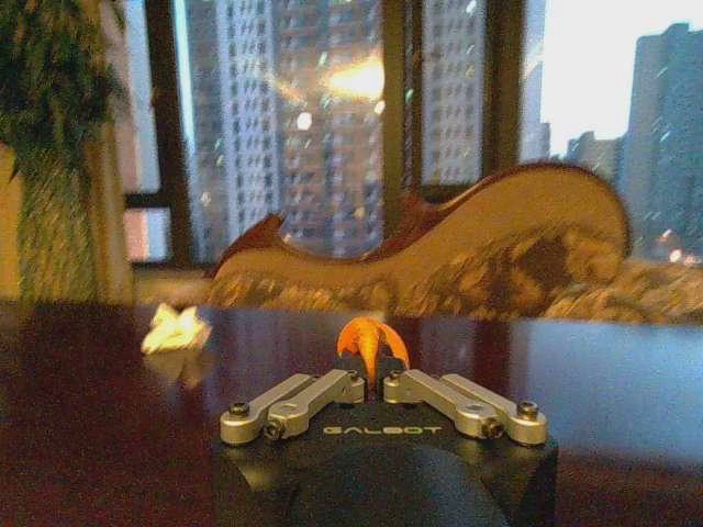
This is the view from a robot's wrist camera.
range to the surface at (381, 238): 2.45 m
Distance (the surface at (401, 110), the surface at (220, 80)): 1.07 m
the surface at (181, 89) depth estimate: 2.53 m
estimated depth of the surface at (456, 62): 2.18 m
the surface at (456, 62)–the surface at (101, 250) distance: 2.20 m
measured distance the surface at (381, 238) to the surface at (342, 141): 0.59 m
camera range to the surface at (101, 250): 2.45 m
